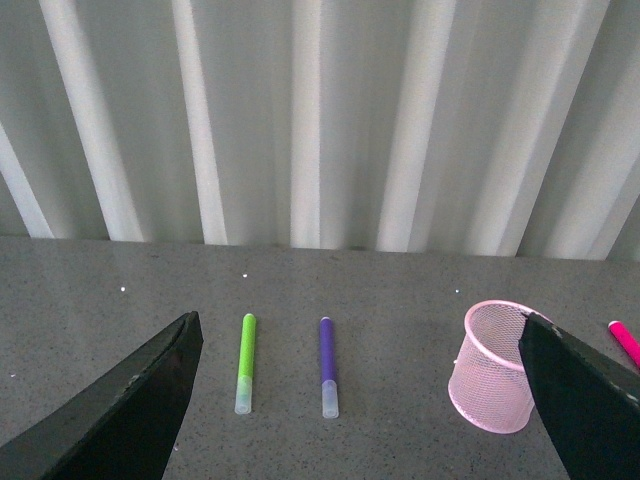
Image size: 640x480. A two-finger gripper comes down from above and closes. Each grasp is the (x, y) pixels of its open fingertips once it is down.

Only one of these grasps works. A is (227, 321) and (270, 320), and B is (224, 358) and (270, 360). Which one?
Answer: B

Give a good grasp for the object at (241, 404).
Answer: [[230, 360], [263, 359]]

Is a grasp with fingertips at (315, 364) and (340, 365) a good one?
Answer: Yes

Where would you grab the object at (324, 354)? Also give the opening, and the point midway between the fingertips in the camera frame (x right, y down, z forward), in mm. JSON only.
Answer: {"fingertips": [[311, 362], [343, 362]], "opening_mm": 37, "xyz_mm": [9, 132, 451]}

